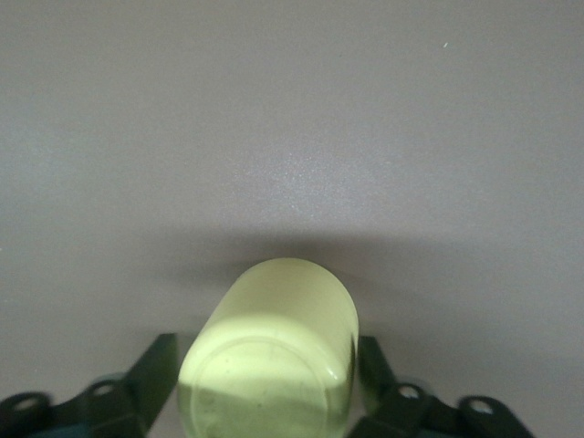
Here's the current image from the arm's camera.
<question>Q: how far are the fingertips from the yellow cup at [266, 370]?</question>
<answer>It measures 6.3 cm.</answer>
